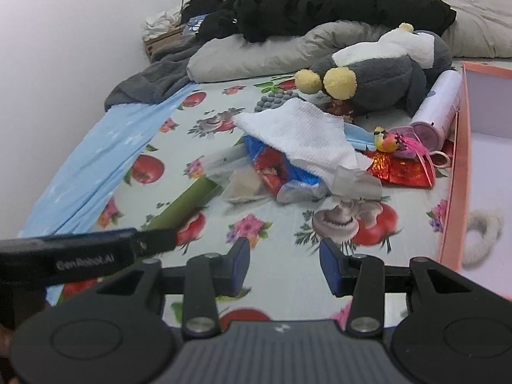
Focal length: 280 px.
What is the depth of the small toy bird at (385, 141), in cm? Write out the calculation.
Physical span: about 3.7 cm
Endpoints: (374, 135), (398, 148)
Span in the image = sqrt((398 - 374)^2 + (148 - 135)^2) = 27 px
Depth = focal length * physical span / span in the image = 280 * 3.7 / 27 = 38.4 cm
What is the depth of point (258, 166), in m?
0.404
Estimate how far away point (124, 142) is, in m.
0.623
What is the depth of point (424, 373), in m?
0.041
